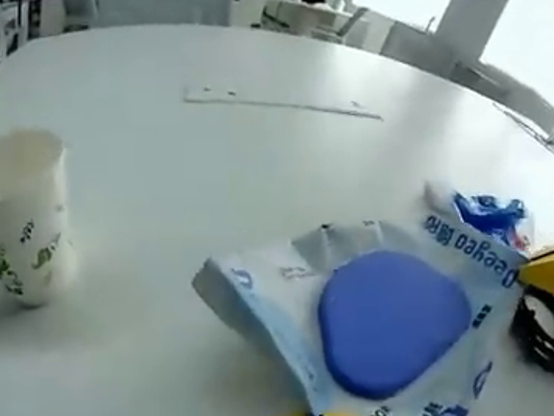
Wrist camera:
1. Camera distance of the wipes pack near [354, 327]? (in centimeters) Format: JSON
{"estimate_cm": 14.0}
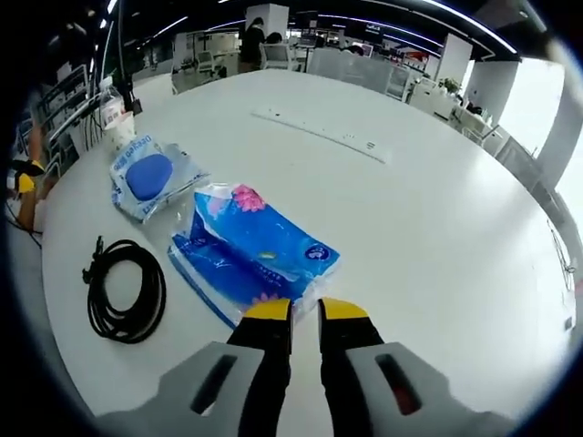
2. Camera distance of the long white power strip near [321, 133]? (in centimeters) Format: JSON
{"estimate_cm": 33.8}
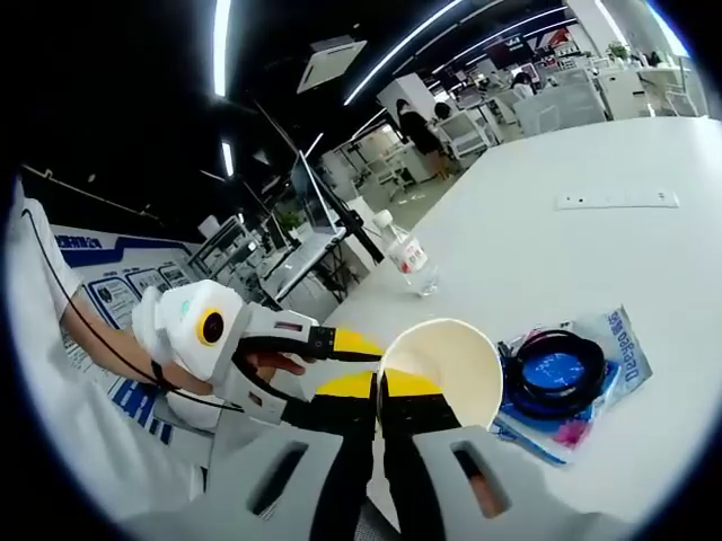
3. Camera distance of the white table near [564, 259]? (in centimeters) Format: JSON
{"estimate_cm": 28.0}
